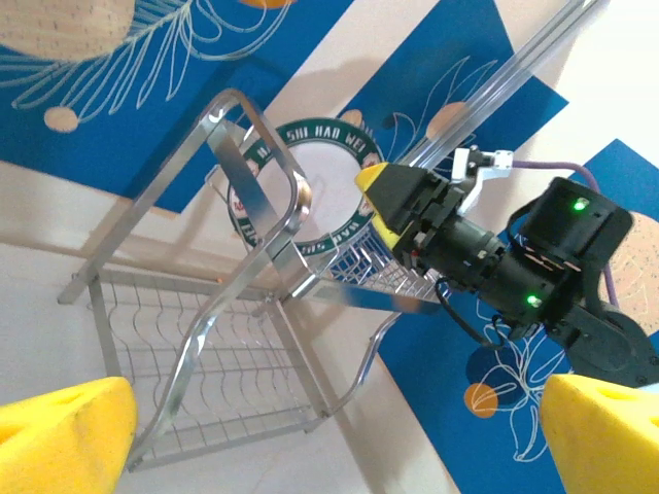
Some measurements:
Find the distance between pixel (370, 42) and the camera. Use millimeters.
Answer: I'd estimate 625 millimeters.
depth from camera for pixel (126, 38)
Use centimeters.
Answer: The camera is 46.6 centimeters from pixel (126, 38).
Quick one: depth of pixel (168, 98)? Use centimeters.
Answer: Around 54.3 centimeters.
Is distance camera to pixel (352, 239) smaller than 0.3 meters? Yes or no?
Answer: No.
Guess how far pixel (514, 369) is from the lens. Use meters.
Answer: Around 0.732 meters.
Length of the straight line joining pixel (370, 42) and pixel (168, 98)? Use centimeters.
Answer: About 31.5 centimeters apart.
